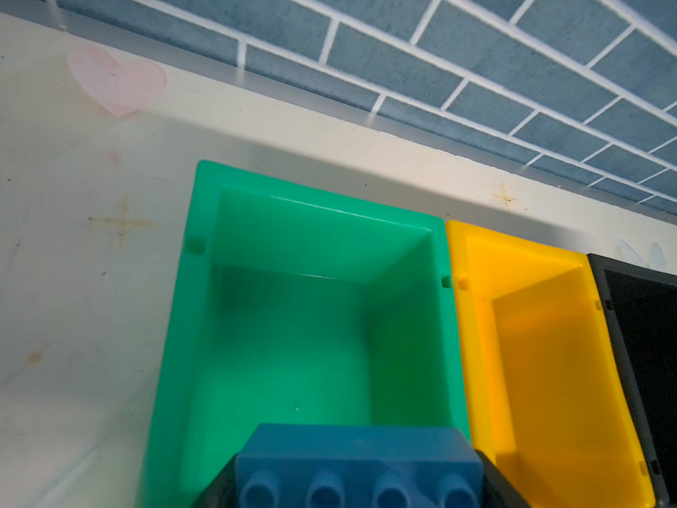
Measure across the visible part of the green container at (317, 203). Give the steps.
Physical size ~ 12.0 cm
Edge pixels: (165, 346), (464, 398)
Apparent size = sqrt((464 - 165)**2 + (398 - 346)**2) = 303 px
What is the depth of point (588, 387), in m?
0.195
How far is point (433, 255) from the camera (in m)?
0.157
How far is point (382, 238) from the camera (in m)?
0.165
